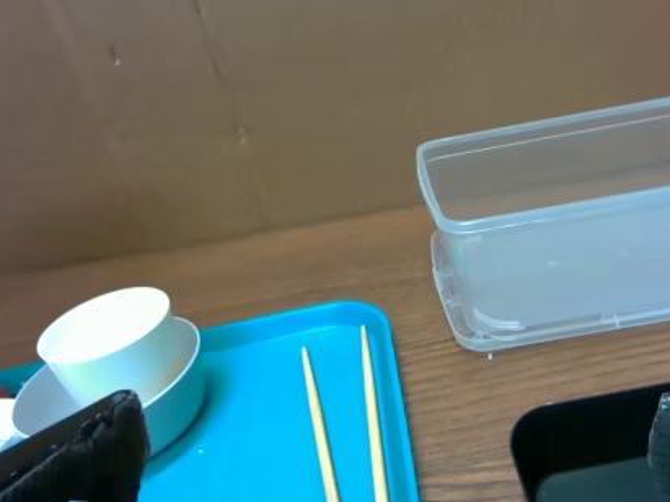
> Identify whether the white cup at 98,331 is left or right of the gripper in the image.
left
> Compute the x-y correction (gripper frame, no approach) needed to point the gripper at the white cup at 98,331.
left by 19.8 cm / down by 13.6 cm
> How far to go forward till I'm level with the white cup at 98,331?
around 21.3 cm
